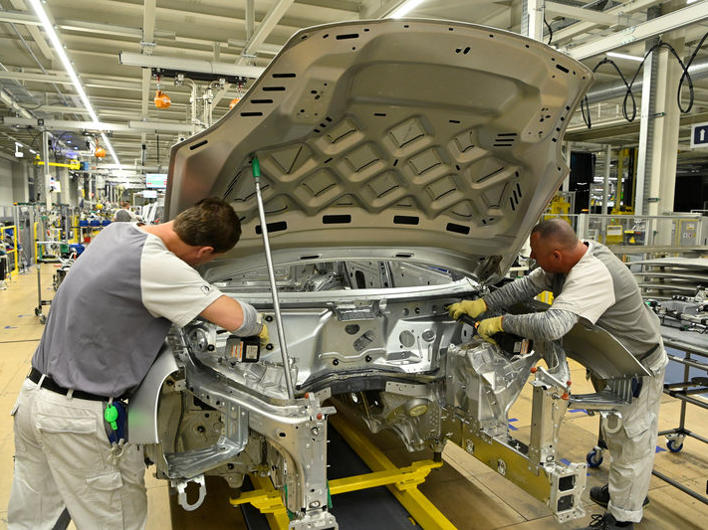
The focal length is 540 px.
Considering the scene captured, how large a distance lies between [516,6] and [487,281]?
6.11m

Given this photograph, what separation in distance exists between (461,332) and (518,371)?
425 mm

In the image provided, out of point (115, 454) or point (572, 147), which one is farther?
point (572, 147)

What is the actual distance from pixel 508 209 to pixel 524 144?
46 centimetres

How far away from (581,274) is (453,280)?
0.95 metres

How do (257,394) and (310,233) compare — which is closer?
(257,394)

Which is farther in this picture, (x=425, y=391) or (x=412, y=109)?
(x=425, y=391)

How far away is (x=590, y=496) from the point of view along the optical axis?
9.97ft

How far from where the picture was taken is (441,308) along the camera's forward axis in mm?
2869

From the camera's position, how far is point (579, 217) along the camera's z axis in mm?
6097

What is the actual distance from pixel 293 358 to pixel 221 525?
112cm

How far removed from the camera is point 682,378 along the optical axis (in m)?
5.12

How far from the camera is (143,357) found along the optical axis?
1.89 metres

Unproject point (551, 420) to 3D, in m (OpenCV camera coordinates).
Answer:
(0.79, 0.62, 2.16)

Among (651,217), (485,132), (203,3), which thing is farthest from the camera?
(203,3)

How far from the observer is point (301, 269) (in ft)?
13.8

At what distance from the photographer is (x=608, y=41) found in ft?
15.0

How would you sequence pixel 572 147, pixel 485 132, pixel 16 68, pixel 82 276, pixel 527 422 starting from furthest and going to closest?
pixel 572 147
pixel 16 68
pixel 527 422
pixel 485 132
pixel 82 276

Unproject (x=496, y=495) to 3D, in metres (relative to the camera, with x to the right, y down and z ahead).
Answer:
(0.81, 1.31, 3.04)

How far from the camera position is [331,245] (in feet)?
8.45

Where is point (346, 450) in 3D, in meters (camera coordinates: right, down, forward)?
(-0.05, 1.19, 3.44)

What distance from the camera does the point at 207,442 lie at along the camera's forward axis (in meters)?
2.29

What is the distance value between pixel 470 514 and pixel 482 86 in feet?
7.14
